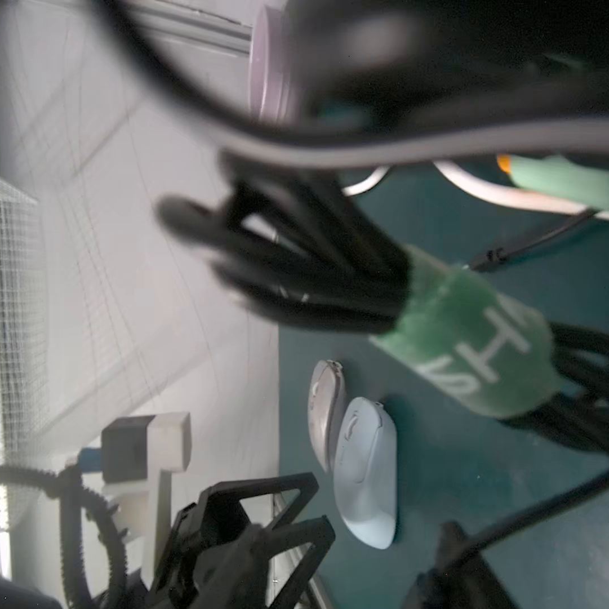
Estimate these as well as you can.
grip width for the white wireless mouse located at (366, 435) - 0.047 meters.
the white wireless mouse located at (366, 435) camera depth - 0.270 meters.
